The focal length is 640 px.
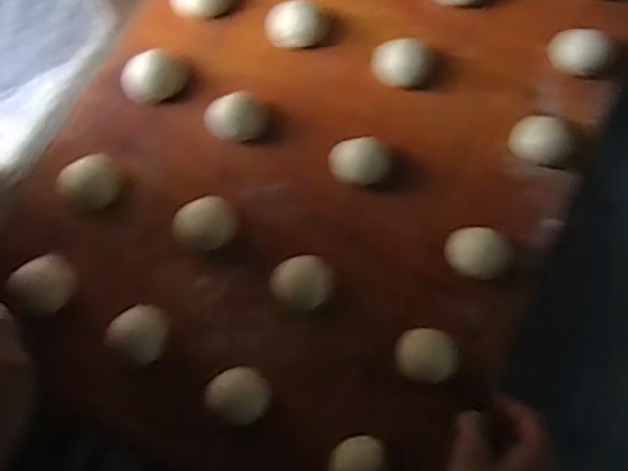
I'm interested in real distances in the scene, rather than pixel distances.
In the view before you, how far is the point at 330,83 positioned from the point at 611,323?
1.111 feet

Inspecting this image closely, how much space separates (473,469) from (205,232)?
27.4cm

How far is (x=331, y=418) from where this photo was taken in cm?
53.9

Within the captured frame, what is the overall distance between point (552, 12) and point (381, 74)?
17.6cm

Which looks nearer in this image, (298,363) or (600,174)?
(298,363)

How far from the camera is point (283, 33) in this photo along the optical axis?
56.8cm

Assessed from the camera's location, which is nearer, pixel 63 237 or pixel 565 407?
pixel 63 237

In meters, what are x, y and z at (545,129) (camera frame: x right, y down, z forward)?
(0.199, -0.092, 0.543)

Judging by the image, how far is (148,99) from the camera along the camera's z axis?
21.90 inches

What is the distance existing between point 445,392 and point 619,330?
0.186m

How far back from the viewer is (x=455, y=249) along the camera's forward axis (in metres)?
0.529

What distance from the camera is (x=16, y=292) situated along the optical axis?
0.514 m

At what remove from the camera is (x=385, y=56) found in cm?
56.3

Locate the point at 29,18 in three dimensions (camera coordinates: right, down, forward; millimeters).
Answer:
(-691, -528, 1523)

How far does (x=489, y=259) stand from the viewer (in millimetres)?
524

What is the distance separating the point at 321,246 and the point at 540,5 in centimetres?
30.6

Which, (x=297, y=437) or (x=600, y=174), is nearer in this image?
(x=297, y=437)

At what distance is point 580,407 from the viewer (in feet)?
1.898

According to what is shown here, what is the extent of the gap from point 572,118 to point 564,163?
44mm

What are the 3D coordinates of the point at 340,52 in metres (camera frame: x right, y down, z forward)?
(0.025, -0.167, 0.573)

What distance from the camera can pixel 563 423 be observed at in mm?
580
